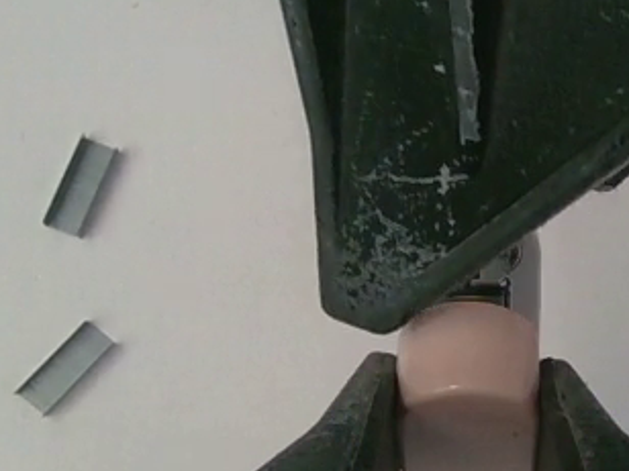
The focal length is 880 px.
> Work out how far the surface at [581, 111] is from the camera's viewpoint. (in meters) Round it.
0.09 meters.
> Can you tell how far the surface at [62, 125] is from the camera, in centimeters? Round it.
34 centimeters.
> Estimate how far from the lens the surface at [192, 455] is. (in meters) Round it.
0.33 meters.
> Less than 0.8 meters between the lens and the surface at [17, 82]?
Yes.
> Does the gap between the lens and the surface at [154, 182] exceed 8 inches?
Yes.
